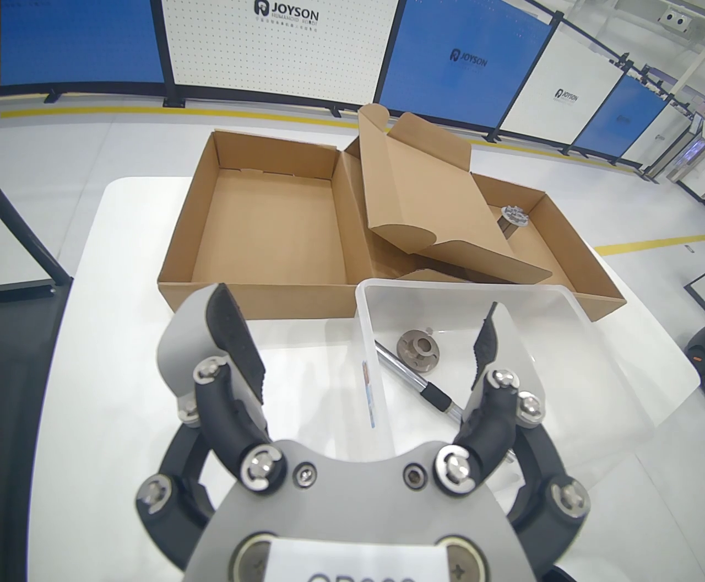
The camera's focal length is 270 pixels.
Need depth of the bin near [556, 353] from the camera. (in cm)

34.9 centimeters

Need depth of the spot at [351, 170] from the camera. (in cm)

44.5 centimeters

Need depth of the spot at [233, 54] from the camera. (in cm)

155.1 centimeters

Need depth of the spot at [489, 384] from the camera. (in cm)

8.1 centimeters

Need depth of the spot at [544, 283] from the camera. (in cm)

48.8 centimeters

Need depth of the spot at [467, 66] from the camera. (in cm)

190.5 centimeters

